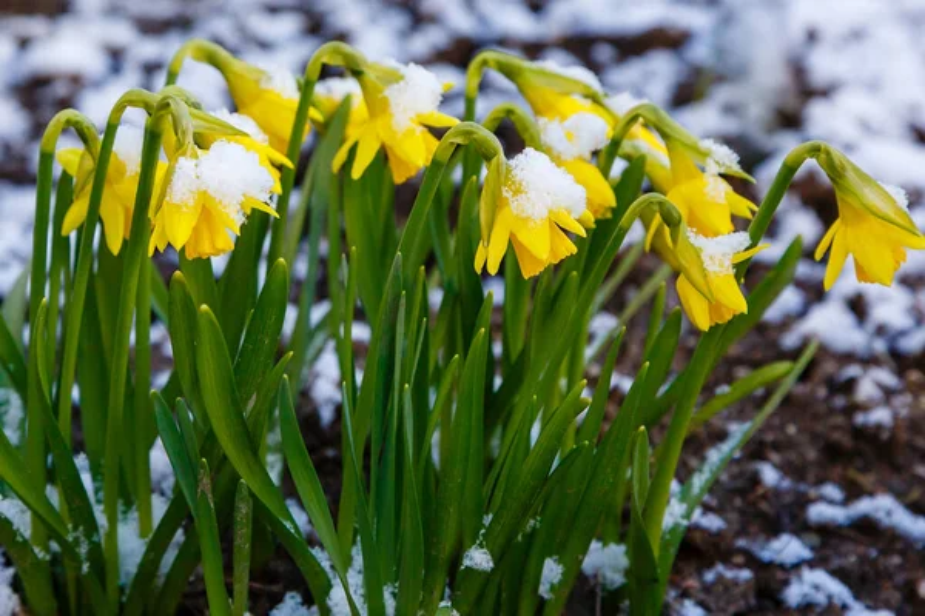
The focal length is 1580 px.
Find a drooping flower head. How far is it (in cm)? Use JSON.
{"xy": [569, 123], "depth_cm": 55.3}
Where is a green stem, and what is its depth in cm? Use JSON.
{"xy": [122, 353], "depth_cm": 52.4}
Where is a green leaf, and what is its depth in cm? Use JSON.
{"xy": [245, 448], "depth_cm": 51.6}
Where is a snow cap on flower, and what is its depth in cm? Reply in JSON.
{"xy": [541, 187], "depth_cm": 48.6}
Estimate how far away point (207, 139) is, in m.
0.497
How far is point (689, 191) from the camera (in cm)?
54.3
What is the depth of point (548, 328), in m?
0.543
